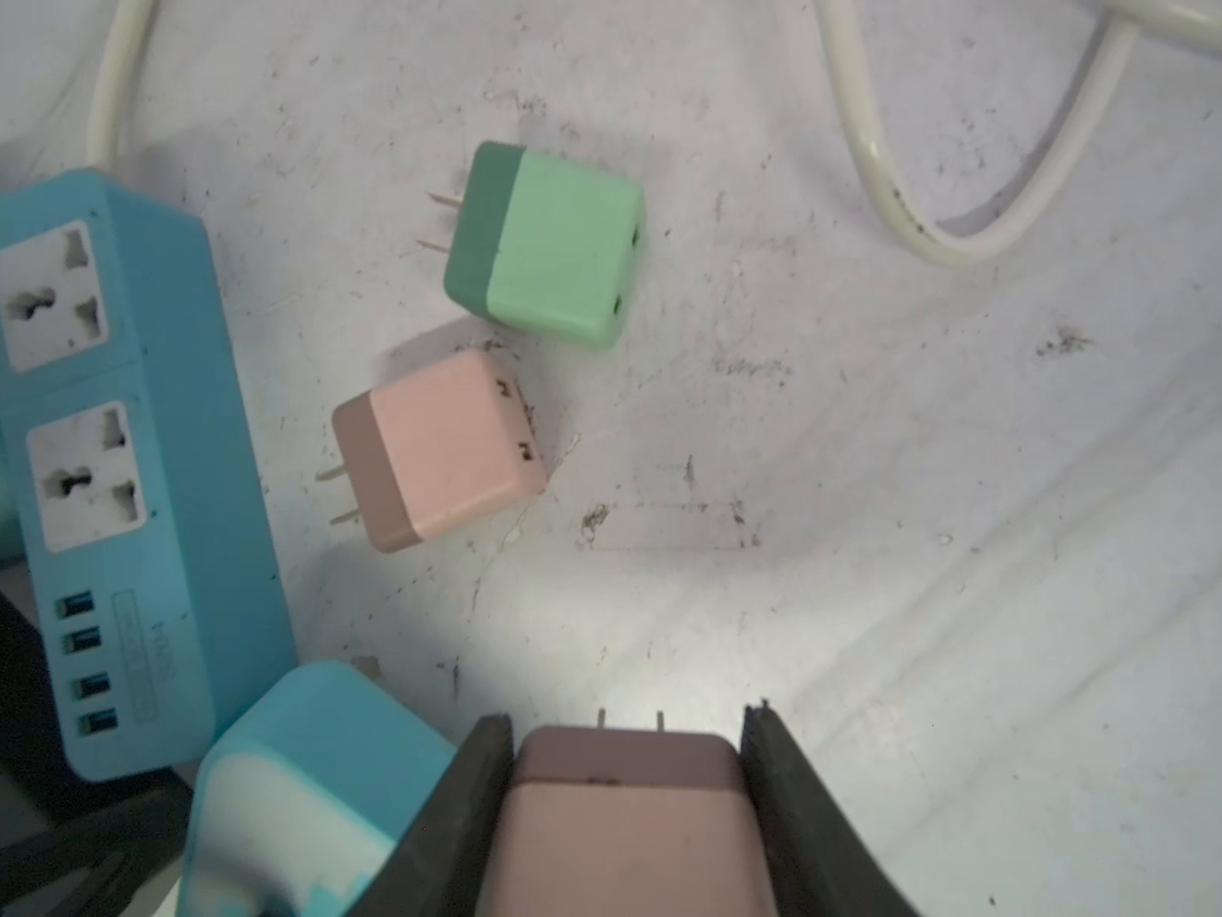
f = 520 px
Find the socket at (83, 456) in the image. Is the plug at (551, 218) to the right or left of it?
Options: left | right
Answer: right
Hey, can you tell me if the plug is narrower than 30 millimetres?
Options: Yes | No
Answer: No
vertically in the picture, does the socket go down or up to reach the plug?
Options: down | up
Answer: up
